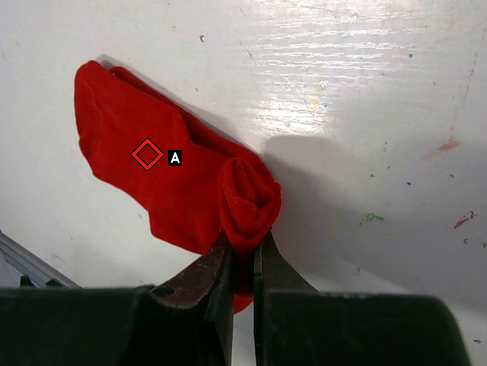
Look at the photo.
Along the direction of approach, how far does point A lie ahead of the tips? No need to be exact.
It's 54 mm.
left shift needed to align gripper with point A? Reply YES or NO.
YES.
